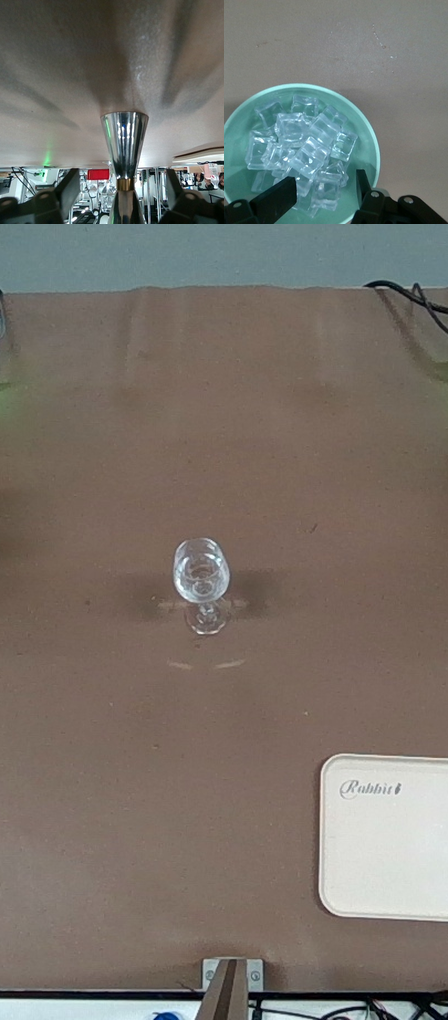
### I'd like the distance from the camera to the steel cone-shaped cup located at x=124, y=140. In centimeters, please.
13.5 centimetres

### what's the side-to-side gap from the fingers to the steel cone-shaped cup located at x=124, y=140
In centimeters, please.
Right: 0.4 centimetres

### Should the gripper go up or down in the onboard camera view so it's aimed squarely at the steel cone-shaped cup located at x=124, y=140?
Up

